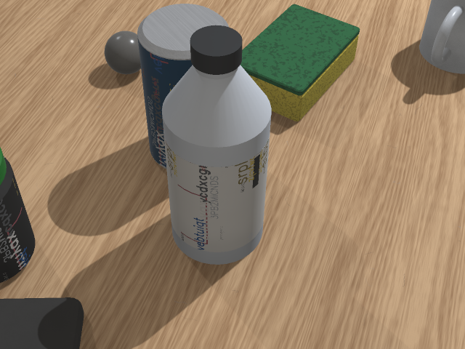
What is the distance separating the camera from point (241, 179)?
0.422m

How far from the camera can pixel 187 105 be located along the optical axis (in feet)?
1.298

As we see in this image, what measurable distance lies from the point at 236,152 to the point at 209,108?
32mm

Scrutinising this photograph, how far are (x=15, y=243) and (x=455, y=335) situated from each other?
302mm

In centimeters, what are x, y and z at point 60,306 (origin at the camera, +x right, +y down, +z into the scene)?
(-11.4, 8.8, 44.3)

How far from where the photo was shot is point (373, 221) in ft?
1.680

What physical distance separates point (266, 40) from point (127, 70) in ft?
0.427

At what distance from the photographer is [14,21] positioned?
68.7cm

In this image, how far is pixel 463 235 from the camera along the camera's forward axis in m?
0.504

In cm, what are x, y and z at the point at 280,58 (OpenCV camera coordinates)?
(4.2, -10.3, 59.1)

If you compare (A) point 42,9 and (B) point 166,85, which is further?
(A) point 42,9

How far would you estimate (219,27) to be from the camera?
1.279 feet

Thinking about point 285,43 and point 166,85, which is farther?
point 285,43

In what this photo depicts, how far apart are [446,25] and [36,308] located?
0.406m

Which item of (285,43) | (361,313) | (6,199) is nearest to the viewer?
(6,199)

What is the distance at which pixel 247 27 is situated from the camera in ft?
2.250

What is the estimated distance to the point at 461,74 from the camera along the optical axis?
63.7 centimetres

